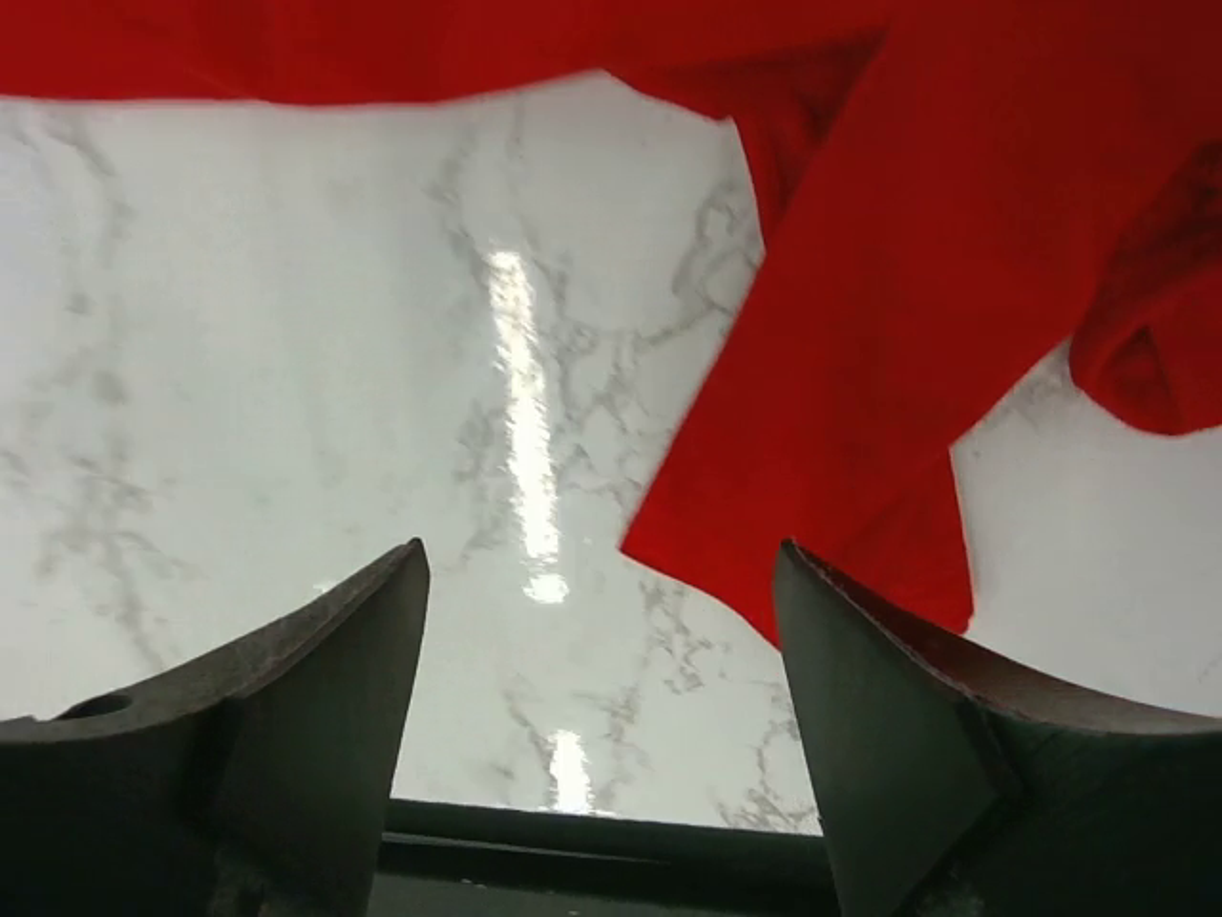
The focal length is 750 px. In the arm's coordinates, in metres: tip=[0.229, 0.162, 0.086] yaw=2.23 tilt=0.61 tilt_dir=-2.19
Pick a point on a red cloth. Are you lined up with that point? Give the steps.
Red cloth: pixel (965, 161)
Spot straight below the gripper: (655, 449)
Gap right in the image ~ 0.075 m
Gap up in the image ~ 0.080 m
Image right, in the arm's axes = (cos(yaw), sin(yaw)) = (cos(2.23), sin(2.23)) = (-0.612, 0.790)
Image up, in the arm's axes = (-sin(yaw), cos(yaw)) = (-0.790, -0.612)
Move = gap right * image right + gap up * image up = 0.075 * (-0.612, 0.790) + 0.080 * (-0.790, -0.612) = (-0.109, 0.010) m
Goal = tip + move = (0.229, 0.162) + (-0.109, 0.010) = (0.120, 0.172) m
Length of the move = sqrt((-0.109)**2 + 0.010**2) = 0.109 m
Lined up (within 0.02 m)? 0.109 >= 0.02, so no
